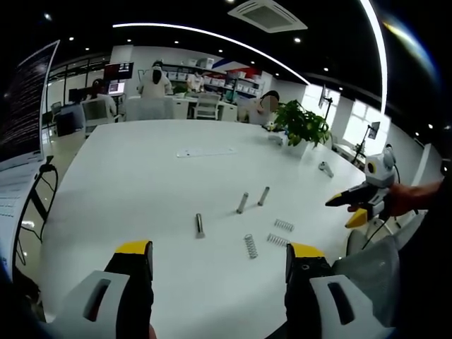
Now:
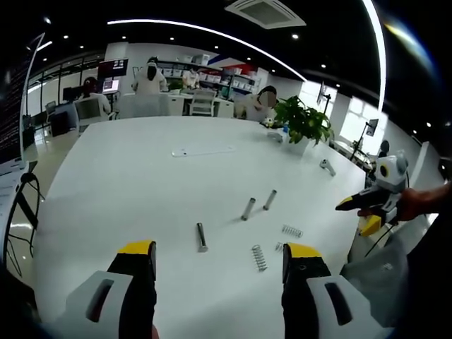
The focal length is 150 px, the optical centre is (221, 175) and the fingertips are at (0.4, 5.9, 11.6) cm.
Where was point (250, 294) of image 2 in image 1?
[241, 278]
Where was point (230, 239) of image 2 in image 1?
[225, 229]
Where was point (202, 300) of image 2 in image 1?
[196, 281]
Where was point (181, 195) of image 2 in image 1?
[183, 191]
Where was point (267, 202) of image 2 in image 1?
[261, 198]
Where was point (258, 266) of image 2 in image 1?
[249, 253]
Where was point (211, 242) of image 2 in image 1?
[208, 230]
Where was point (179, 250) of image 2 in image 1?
[178, 236]
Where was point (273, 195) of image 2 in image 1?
[266, 192]
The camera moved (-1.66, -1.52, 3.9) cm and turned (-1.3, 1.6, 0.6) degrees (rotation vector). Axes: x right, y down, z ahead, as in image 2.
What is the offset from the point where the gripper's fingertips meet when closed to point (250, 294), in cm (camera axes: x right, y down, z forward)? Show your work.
Match in image 1: (241, 278)
Lens distortion: too large to triangulate
Depth by eye: about 18.1 cm
Right of the camera: about 4.6 cm
Down from the camera: about 19.1 cm
From the fingertips = (right, down, depth) - fingertips = (4.6, 19.1, 18.1) - (0.4, 5.9, 11.6) = (4.2, 13.2, 6.5) cm
Would closing now pinch that exact spot? no
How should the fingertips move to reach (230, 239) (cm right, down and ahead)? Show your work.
Match in image 1: (225, 229)
Lens distortion: too large to triangulate
Depth by eye: about 27.0 cm
Right of the camera: about 1.7 cm
Down from the camera: about 12.4 cm
From the fingertips = (right, down, depth) - fingertips = (1.7, 12.4, 27.0) - (0.4, 5.9, 11.6) = (1.3, 6.5, 15.4) cm
Would closing now pinch that exact spot? no
